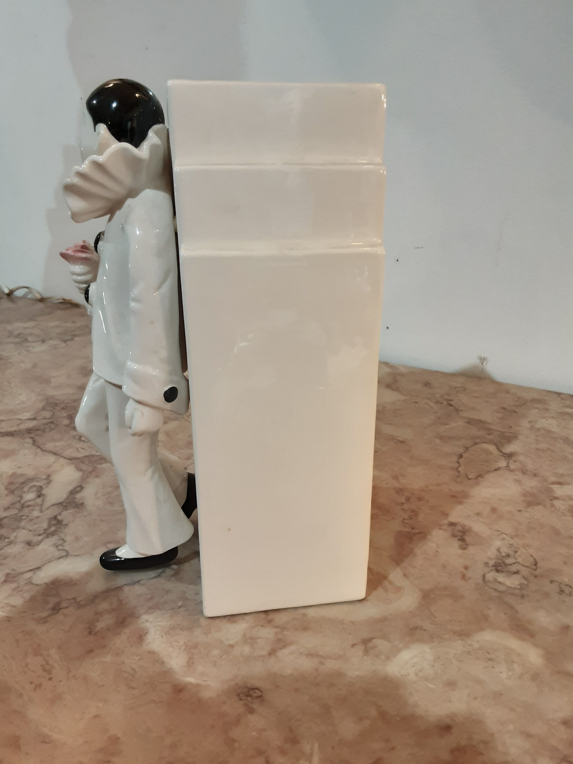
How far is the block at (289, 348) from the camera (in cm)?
39.2
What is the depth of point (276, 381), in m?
0.342
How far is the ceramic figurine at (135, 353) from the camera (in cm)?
37.9
